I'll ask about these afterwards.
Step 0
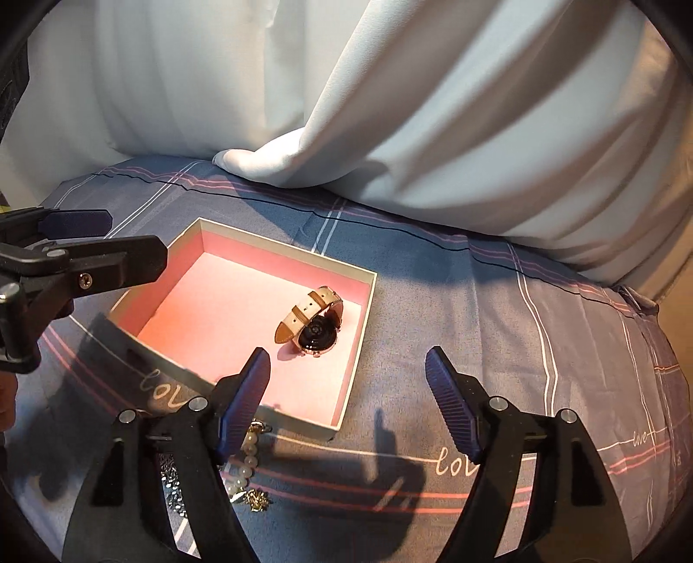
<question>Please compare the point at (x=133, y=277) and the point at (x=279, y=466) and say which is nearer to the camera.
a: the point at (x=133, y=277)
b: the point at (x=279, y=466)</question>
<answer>a</answer>
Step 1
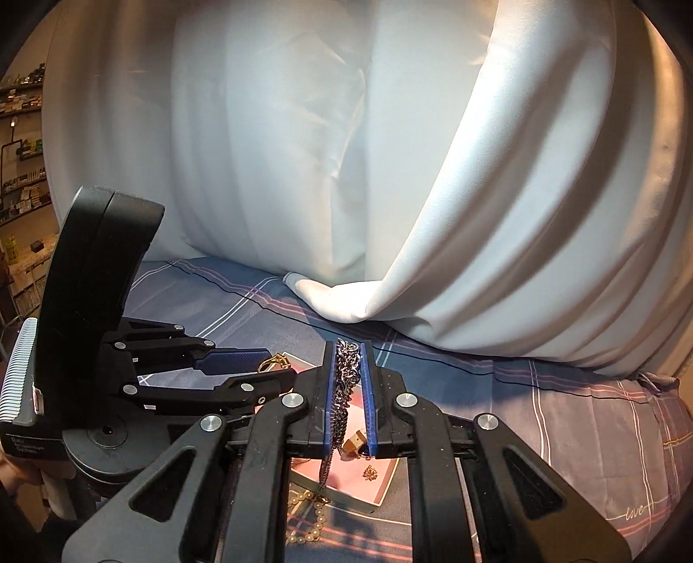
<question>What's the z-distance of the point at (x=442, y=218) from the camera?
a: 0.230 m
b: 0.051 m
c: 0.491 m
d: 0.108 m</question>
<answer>a</answer>
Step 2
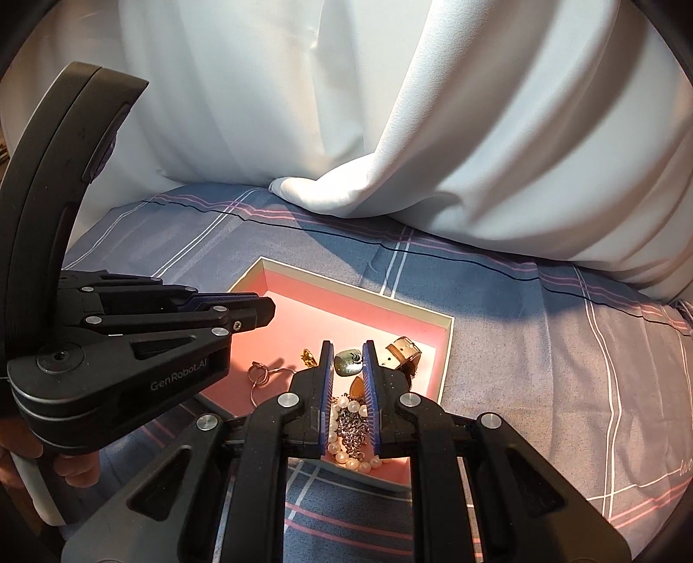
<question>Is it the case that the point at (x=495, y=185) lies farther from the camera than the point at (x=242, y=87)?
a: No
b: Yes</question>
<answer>a</answer>
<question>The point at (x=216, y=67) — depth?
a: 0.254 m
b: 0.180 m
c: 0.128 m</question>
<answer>a</answer>
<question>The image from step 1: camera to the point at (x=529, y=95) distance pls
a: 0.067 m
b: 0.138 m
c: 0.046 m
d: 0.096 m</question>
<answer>b</answer>
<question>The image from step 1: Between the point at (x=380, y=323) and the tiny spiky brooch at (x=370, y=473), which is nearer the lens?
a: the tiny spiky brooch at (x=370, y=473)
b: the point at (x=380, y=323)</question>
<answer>a</answer>
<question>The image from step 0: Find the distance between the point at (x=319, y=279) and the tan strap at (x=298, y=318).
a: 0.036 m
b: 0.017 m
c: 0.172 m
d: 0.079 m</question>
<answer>d</answer>
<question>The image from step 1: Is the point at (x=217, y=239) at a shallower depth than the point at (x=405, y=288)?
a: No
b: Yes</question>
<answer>a</answer>
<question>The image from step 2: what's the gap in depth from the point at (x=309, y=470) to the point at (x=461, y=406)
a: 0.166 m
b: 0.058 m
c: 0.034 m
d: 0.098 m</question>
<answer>c</answer>
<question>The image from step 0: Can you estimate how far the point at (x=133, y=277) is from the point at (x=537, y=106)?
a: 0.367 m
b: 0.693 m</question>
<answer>a</answer>
